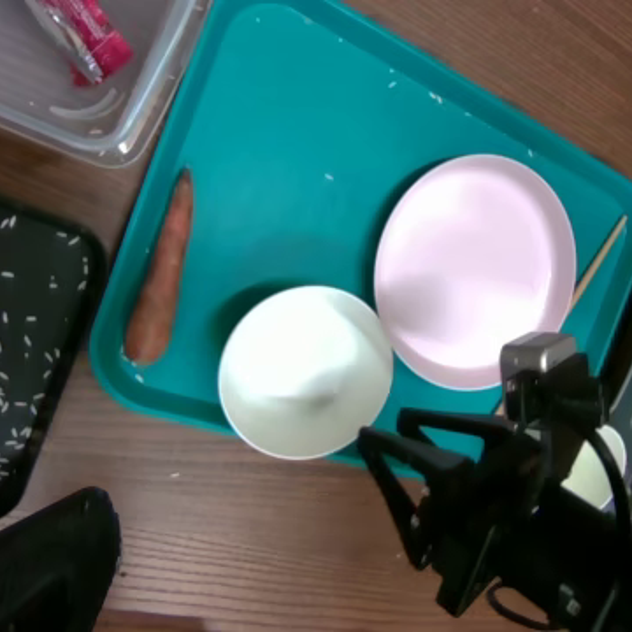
Straight-line range from the fingertips to the pinkish plate at (476, 269): 15.2 inches.
